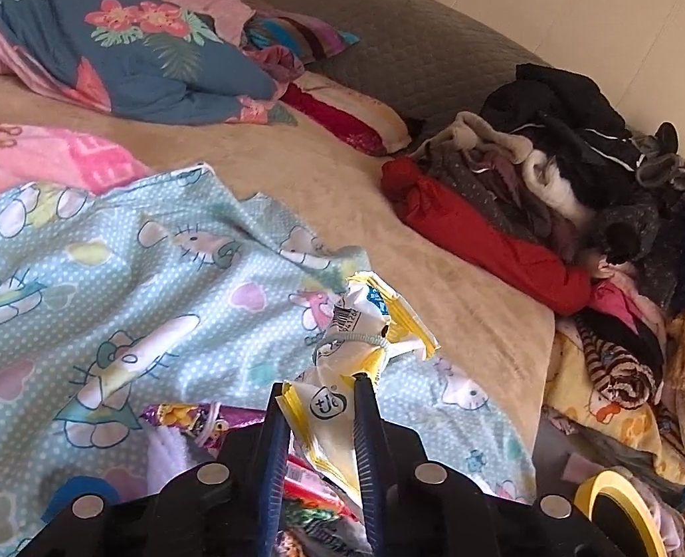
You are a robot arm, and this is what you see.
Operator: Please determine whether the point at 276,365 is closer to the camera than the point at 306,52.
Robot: yes
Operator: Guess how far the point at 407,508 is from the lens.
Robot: approximately 7.1 cm
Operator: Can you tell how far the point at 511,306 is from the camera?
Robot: approximately 72.4 cm
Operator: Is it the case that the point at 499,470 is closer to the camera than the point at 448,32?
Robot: yes
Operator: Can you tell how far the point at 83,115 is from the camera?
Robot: approximately 54.7 cm
